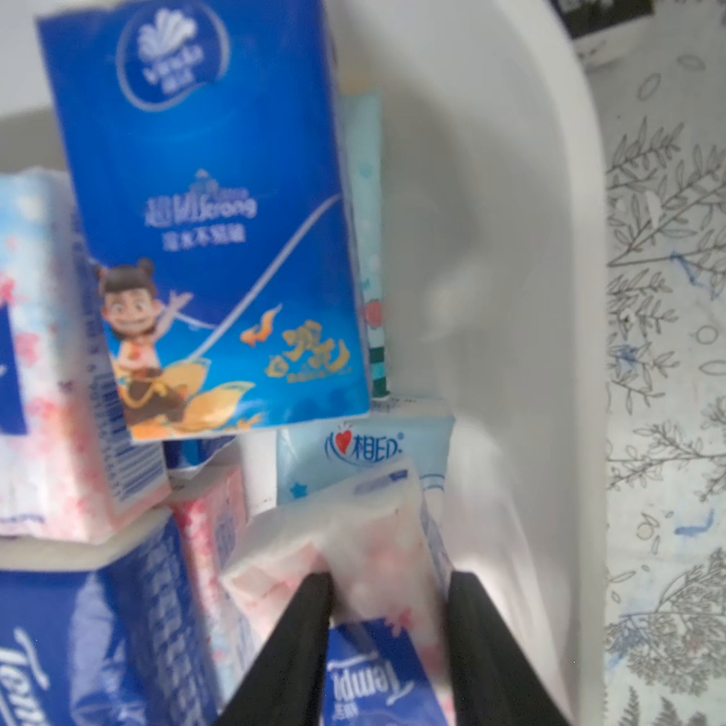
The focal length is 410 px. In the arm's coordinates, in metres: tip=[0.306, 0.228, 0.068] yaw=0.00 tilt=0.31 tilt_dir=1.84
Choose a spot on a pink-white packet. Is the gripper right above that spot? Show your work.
Pink-white packet: pixel (356, 539)
Where the gripper would land: (391, 595)
Error right in the image ≈ -0.007 m
Error up in the image ≈ 0.017 m
Image right, in the arm's axes = (cos(yaw), sin(yaw)) = (cos(0.00), sin(0.00)) = (1.000, 0.000)
Image up, in the arm's axes = (-sin(yaw), cos(yaw)) = (0.000, 1.000)
Move = error right × image right + error up × image up = -0.007 × (1.000, 0.000) + 0.017 × (0.000, 1.000) = (-0.007, 0.017) m
Target = tip + move = (0.306, 0.228) + (-0.007, 0.017) = (0.299, 0.245) m
Length of the move = √((-0.007)² + 0.017²) = 0.018 m
Lined up (within 0.02 m)? 0.018 < 0.02, so yes
